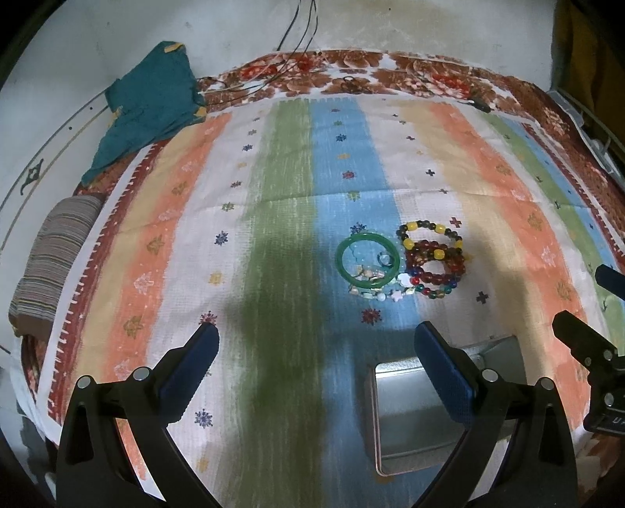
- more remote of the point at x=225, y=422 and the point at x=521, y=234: The point at x=521, y=234.
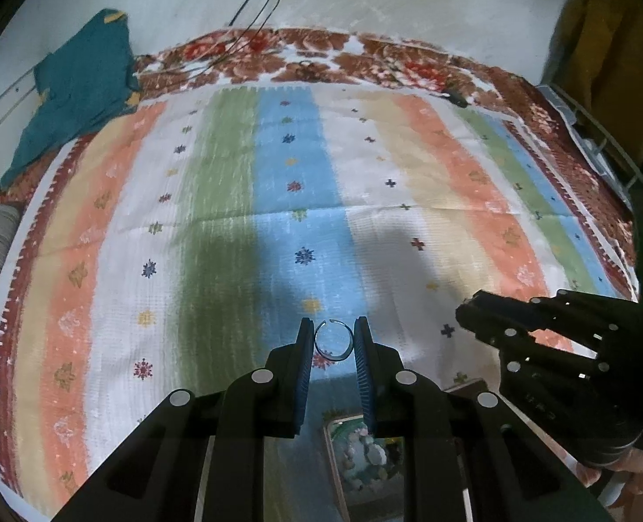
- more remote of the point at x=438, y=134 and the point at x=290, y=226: The point at x=438, y=134.
